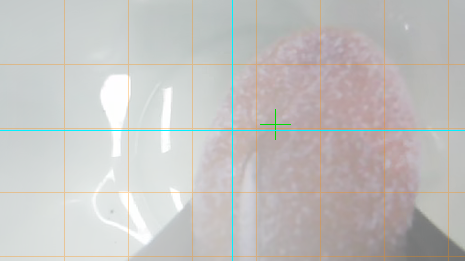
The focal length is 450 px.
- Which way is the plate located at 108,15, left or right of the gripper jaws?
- Going by the photo, left.
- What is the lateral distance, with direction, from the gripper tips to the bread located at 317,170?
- Looks like 0.3 cm right.
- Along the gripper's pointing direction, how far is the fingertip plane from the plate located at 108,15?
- 3.3 cm ahead.
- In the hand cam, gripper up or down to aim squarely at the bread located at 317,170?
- Head up to aim at the bread located at 317,170.
